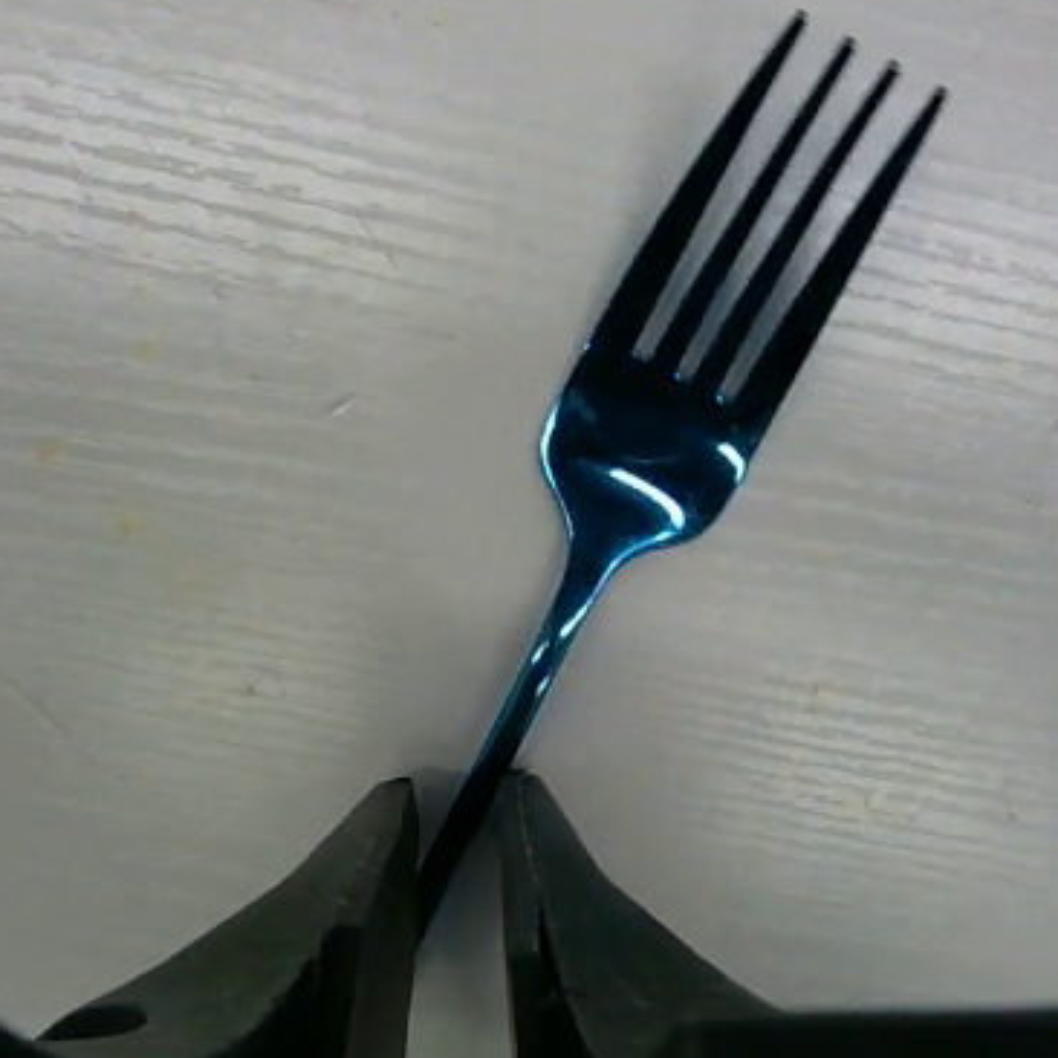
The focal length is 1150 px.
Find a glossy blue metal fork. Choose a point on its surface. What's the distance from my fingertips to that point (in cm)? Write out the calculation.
Where the fingertips would meet: pixel (459, 806), depth ≈ 14.9 cm
Glossy blue metal fork: pixel (651, 435), depth ≈ 13.4 cm
Forward = object depth - fingertip depth = 13.4 - 14.9 = -1.5 cm
Right of the fingertips ≈ 2.3 cm
Down from the fingertips ≈ -4.5 cm
Total distance = √(forward² + right² + down²) = √((-1.5)² + 2.3² + (-4.5)²) = 5.3 cm
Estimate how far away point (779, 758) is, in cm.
14.6
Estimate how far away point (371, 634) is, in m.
0.143
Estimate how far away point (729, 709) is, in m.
0.145
